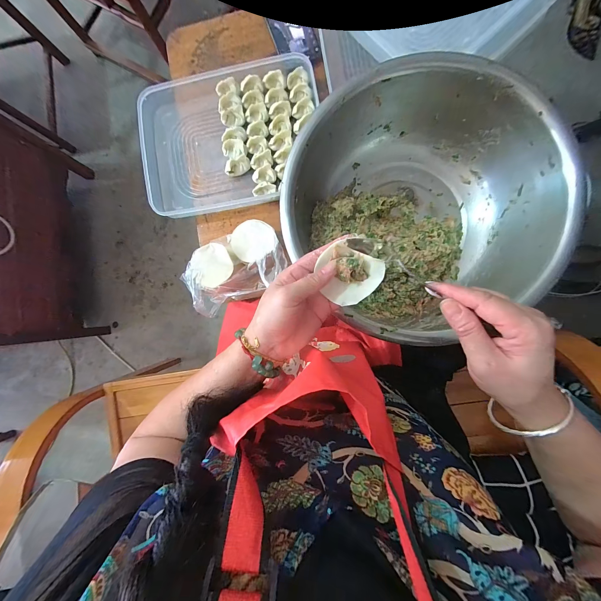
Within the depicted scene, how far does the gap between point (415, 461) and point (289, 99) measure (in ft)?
1.951

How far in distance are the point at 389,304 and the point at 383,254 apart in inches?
8.10

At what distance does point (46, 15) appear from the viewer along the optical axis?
99.8cm

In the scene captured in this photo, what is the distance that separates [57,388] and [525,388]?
5.250ft

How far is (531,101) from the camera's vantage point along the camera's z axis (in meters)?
0.339

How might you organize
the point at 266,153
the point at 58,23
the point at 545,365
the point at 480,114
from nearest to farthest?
1. the point at 545,365
2. the point at 480,114
3. the point at 266,153
4. the point at 58,23

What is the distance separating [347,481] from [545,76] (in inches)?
66.98

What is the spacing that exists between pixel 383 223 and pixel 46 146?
3.721ft

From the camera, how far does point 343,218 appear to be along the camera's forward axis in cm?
41.6

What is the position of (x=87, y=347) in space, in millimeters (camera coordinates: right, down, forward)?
(-921, 205, 1119)

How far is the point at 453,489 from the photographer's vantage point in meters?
0.205

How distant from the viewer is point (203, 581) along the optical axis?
13.5 cm

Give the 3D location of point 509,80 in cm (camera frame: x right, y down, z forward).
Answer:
(27.3, -28.8, 33.9)

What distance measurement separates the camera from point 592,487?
0.753 ft

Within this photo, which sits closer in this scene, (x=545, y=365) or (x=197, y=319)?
(x=545, y=365)

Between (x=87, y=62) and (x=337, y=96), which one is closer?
(x=337, y=96)

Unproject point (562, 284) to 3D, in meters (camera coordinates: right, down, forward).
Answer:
(1.047, -0.063, 1.033)

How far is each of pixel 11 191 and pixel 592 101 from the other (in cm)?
210.0

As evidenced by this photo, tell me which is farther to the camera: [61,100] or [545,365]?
[61,100]

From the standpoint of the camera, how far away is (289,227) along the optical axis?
0.371m

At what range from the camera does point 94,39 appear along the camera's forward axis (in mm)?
1101

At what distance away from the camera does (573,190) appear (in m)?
0.333

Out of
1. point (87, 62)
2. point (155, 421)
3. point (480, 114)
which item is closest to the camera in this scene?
point (155, 421)
